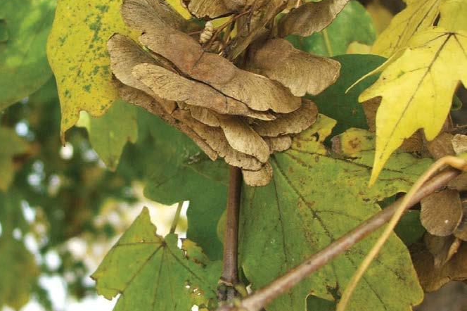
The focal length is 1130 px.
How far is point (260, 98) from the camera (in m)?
0.305
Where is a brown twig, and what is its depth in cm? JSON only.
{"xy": [235, 174], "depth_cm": 34.6}
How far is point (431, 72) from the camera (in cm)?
30.1
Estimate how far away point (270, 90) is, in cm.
31.0
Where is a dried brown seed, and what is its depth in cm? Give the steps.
Position in the image: (220, 72)
Opposite edges: (143, 34), (295, 109)
Size in pixels = √((295 − 143)² + (109 − 34)²) = 169 px
Actual size ≈ 4.6 cm
Distance = focal length × actual size / size in pixels = 1130 × 4.6 / 169 = 30.8 cm
